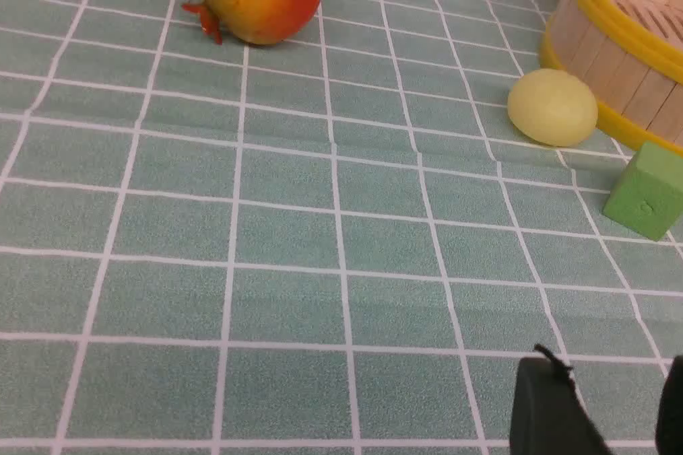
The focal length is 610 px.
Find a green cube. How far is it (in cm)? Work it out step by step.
Pixel: (651, 189)
Edges: (633, 231), (675, 154)
Apparent span = √((675 − 633)² + (231 − 154)²) = 88 px
True span ≈ 4.7 cm
Distance from the camera = focal length × true span / apparent span = 610 × 4.7 / 88 = 32.6 cm
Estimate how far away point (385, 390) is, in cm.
22.3
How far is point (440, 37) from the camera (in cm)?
44.0
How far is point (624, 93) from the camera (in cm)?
38.6
